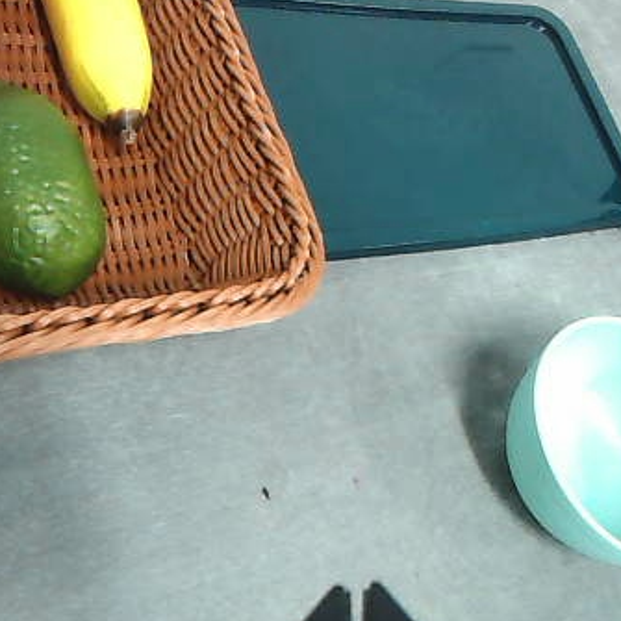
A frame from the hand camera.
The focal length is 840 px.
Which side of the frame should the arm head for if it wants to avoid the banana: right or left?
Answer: right
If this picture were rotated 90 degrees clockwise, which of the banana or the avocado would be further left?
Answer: the avocado
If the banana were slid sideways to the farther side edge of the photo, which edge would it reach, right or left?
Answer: right
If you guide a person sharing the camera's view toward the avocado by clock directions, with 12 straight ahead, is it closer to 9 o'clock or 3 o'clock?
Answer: 9 o'clock
